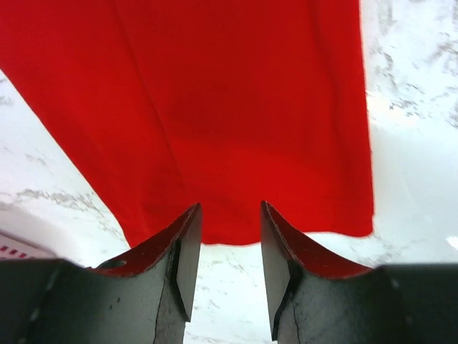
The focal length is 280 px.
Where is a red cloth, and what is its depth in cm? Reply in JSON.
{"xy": [226, 105], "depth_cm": 18.2}
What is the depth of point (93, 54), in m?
0.178
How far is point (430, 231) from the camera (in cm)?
20.8
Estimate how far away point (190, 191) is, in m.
0.231
